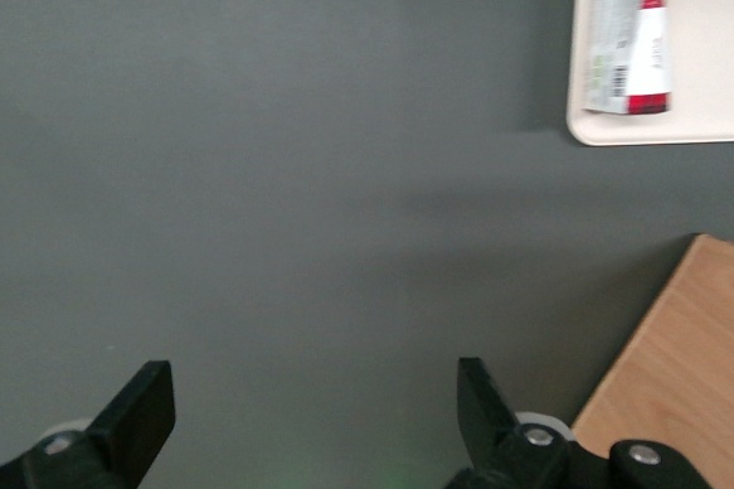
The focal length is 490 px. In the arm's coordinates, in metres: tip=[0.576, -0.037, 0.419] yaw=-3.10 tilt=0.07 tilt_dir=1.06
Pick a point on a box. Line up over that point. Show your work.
Box: pixel (630, 11)
Spot straight below the gripper: (348, 170)
Gap right in the picture: about 0.259 m
Gap up in the picture: about 0.158 m
Picture right, in the arm's axes = (cos(yaw), sin(yaw)) = (cos(-3.10), sin(-3.10)) = (-0.999, -0.042)
Picture up, in the arm's axes = (-sin(yaw), cos(yaw)) = (0.042, -0.999)
Move = gap right * picture right + gap up * picture up = 0.259 * (-0.999, -0.042) + 0.158 * (0.042, -0.999) = (-0.252, -0.169) m
Goal = tip + move = (0.576, -0.037) + (-0.252, -0.169) = (0.324, -0.206) m
Distance to move = sqrt((-0.252)^2 + (-0.169)^2) = 0.303 m
Lined up already (within 0.02 m)? 0.303 >= 0.02, so no
